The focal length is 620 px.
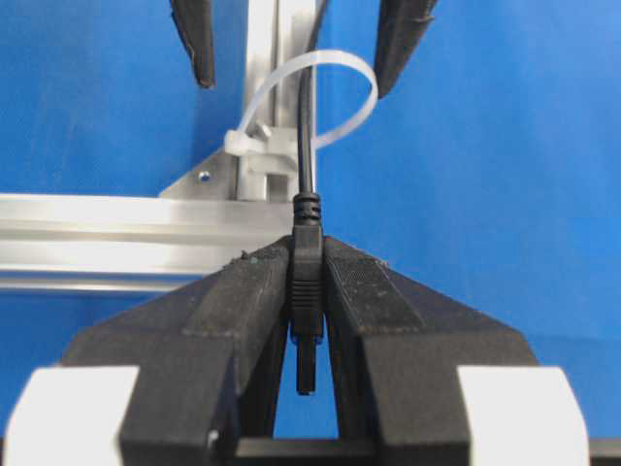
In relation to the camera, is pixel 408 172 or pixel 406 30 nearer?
pixel 406 30

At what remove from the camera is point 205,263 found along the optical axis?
216mm

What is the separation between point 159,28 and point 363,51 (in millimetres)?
98

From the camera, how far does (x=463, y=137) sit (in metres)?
0.280

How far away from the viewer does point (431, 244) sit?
0.256 meters

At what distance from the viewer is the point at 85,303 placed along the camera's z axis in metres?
0.233

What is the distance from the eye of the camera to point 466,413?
0.064 metres

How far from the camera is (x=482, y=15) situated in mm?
314

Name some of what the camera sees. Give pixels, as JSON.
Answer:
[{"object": "wire", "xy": [307, 125]}]

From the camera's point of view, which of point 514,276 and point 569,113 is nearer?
point 514,276

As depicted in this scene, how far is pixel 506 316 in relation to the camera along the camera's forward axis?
24.5 centimetres

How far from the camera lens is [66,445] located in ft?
0.200

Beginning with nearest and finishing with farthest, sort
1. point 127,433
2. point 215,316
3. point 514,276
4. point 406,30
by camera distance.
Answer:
point 127,433
point 215,316
point 406,30
point 514,276

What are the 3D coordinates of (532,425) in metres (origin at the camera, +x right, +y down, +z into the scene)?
(0.023, 0.020, 0.062)

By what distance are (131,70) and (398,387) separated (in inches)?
9.80

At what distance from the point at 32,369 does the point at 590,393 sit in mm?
207

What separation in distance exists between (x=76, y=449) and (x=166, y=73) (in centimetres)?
24.4

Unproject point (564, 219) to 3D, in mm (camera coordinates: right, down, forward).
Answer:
(114, -4, 266)
